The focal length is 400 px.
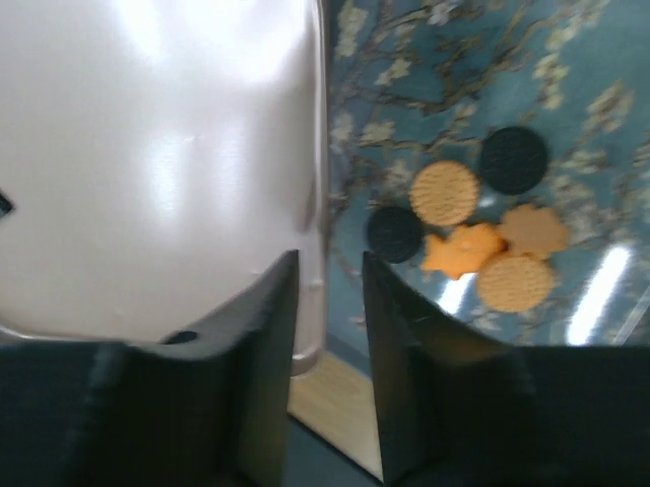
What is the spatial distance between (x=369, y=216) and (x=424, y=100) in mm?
101

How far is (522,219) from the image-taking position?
10.81 inches

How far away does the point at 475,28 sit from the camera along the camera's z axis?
0.955 ft

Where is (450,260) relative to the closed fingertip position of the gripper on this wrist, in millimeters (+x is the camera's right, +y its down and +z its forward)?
(91, -6, 144)

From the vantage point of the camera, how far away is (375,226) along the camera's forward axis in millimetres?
328

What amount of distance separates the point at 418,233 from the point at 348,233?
0.208 feet

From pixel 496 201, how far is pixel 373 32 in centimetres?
17.5

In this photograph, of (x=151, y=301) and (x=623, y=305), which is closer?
(x=151, y=301)

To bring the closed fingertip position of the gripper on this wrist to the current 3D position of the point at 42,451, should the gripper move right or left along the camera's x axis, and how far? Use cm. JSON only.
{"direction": "left", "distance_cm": 2.0}

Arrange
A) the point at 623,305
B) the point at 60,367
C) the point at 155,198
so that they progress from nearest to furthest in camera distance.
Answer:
1. the point at 60,367
2. the point at 155,198
3. the point at 623,305

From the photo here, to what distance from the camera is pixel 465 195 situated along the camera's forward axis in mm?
291

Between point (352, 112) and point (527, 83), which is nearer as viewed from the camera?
point (527, 83)

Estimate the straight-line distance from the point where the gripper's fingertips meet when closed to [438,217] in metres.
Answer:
0.174

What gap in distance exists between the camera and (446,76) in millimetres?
302

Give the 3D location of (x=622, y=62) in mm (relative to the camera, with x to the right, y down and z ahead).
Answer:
(187, -118, 252)

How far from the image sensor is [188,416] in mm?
31

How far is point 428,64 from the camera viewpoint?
30.8cm

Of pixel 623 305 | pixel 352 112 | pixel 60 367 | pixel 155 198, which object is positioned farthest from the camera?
pixel 352 112

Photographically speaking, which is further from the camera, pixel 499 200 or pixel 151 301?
pixel 499 200

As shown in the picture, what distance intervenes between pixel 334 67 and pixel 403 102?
0.244 feet

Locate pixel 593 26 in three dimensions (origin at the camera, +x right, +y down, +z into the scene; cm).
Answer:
(17.3, -14.4, 25.8)

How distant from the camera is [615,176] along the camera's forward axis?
255 millimetres

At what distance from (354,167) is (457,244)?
0.108m

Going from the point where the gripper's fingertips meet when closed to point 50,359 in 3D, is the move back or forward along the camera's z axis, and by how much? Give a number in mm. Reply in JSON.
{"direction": "back", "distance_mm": 115}

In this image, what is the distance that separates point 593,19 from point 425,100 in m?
0.117

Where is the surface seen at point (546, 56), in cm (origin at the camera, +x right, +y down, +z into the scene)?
(15.0, -13.1, 27.1)

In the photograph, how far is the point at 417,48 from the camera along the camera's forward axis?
0.312m
